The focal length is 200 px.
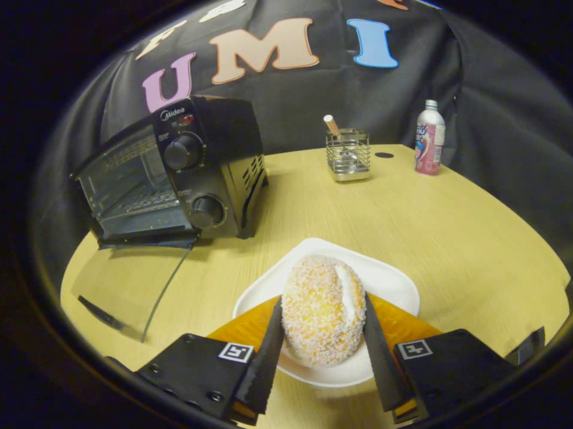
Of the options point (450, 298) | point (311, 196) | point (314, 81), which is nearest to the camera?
point (450, 298)

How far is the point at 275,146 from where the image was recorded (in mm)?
627

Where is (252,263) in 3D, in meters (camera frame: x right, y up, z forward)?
(-0.040, -0.063, 0.213)

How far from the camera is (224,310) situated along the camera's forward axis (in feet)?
0.537

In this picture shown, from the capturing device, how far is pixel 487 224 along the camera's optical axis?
0.572 feet

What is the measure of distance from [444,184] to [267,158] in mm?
486

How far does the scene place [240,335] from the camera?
0.274ft

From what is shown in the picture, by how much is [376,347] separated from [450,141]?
33.92 inches

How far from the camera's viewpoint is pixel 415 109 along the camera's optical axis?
1.546ft

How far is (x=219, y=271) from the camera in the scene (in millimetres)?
209

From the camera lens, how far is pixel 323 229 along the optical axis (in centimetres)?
24.4

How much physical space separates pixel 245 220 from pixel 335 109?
528 millimetres

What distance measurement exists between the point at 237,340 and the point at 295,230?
0.603ft

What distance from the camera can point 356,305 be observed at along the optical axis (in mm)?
100

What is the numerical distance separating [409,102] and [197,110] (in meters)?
0.667

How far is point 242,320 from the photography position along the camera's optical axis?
10.0cm

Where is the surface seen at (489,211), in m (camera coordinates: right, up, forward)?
(0.343, 0.013, 0.197)

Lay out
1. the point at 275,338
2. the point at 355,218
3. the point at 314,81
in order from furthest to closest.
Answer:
the point at 314,81 → the point at 355,218 → the point at 275,338

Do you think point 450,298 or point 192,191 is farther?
point 192,191

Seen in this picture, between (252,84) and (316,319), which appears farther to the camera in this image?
(252,84)

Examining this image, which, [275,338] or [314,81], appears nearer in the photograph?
[275,338]

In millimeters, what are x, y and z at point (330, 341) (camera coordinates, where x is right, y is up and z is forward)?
(21, -83, 87)
